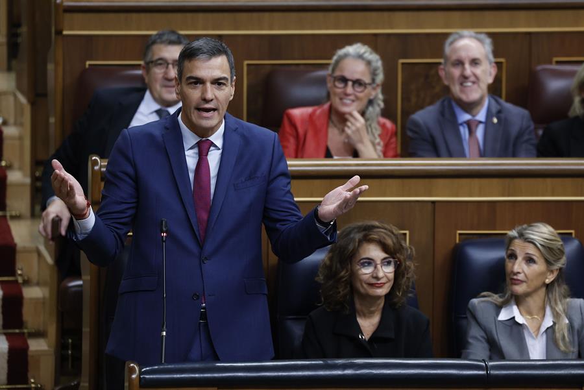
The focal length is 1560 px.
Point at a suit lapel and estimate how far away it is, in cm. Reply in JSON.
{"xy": [180, 165], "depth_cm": 443.7}
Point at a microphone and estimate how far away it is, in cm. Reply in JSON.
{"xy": [164, 285], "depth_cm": 437.5}
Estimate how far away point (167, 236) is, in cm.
441.4
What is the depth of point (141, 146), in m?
4.46
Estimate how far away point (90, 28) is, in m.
6.62
